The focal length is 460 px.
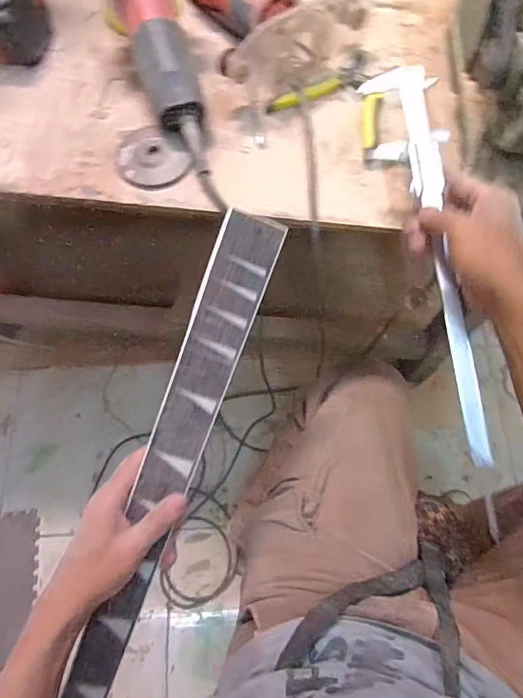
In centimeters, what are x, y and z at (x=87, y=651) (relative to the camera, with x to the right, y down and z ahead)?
(-16.2, 28.2, 44.8)

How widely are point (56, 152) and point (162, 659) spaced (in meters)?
0.980

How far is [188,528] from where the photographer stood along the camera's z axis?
1.064 meters

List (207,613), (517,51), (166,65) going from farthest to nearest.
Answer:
(207,613), (166,65), (517,51)

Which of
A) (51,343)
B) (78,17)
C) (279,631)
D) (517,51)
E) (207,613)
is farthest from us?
(51,343)

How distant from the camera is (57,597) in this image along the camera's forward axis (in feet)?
1.253

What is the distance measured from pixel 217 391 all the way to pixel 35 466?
2.852 feet

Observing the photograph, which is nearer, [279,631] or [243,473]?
[279,631]

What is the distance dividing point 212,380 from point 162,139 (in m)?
0.299

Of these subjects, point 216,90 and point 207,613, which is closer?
point 216,90

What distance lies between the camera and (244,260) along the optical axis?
43.2cm

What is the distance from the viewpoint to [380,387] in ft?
2.142

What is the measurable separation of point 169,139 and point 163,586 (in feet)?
2.968

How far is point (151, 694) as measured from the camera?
966 mm

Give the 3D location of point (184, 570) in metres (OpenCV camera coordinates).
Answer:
(-0.168, 0.485, 1.040)

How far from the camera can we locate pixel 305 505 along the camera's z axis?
534 mm

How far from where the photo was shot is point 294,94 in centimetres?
54.7

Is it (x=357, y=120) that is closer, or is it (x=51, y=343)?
(x=357, y=120)

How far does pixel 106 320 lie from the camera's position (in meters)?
1.168

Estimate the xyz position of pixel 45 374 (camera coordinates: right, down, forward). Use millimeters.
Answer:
(-532, 62, 1164)

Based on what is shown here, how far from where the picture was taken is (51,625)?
37.6 cm

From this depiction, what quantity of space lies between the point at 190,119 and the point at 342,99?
18.8cm

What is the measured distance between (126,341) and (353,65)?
0.820 m
